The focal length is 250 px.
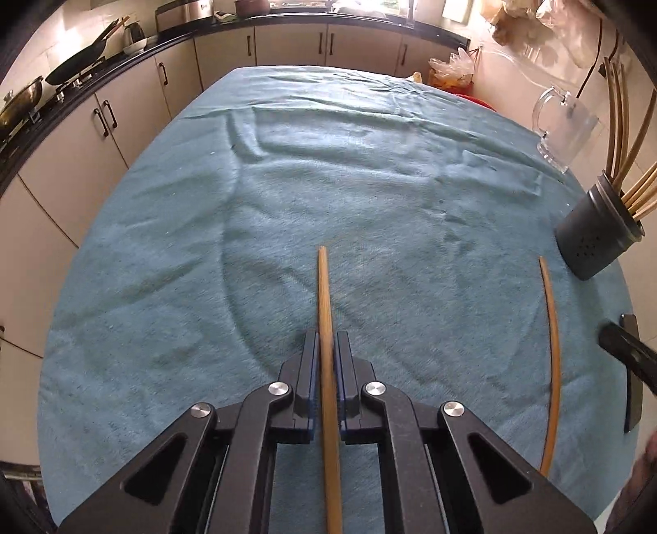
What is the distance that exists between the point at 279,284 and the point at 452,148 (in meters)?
0.24

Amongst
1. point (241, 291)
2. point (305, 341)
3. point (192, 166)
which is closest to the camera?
point (305, 341)

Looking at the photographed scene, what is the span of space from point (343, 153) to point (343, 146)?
1.2 cm

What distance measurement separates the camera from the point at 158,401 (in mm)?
102

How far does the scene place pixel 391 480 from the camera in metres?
0.05

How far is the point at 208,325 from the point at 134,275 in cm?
7.0

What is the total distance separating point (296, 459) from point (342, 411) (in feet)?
0.19

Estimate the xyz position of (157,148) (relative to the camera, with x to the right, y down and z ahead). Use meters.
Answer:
(-0.183, -0.136, 0.203)

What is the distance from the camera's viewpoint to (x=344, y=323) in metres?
0.14

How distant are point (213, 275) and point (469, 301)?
163mm

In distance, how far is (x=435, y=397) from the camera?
0.12m

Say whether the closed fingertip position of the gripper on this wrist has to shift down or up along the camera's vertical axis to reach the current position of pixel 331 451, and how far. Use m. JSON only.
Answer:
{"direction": "down", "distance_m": 0.049}

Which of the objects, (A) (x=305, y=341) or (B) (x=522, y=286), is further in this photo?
(B) (x=522, y=286)

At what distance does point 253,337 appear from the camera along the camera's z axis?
0.13 metres

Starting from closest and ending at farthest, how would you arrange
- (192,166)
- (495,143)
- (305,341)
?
(305,341)
(192,166)
(495,143)

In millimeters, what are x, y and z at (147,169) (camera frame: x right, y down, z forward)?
(-176, -103, 186)

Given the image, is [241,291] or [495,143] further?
[495,143]

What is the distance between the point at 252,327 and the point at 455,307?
4.83 inches

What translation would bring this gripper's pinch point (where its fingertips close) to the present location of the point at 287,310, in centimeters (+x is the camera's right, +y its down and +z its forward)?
(-2.1, -1.5, 0.5)

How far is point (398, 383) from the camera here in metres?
0.12

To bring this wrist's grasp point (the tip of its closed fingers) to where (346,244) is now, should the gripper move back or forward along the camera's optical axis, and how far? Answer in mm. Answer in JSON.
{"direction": "forward", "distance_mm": 28}

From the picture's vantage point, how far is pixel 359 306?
14.0cm

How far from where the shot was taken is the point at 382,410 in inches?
2.78

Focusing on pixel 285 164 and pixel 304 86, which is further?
pixel 304 86

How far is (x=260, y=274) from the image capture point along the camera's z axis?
144 mm

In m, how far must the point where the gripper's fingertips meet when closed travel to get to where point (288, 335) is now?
0.02

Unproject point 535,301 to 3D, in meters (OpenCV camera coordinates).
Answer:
(0.169, 0.022, 0.152)
